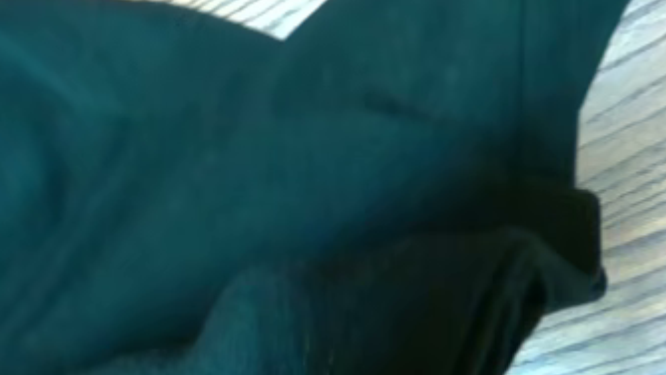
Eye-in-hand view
### Need to know if the spot at pixel (126,246) is further from the camera than the spot at pixel (417,14). Reply YES or NO.
YES

### I'd like the distance from the camera to the spot at pixel (34,202).
26.0 centimetres

### the spot at pixel (631,120) vs the spot at pixel (170,270), which is further away
the spot at pixel (170,270)

### I'm checking: the spot at pixel (312,144) further than 13 centimetres from the camera? Reply YES or NO.
YES

### How far does the camera sit from the spot at pixel (30,300)?
27.0 centimetres

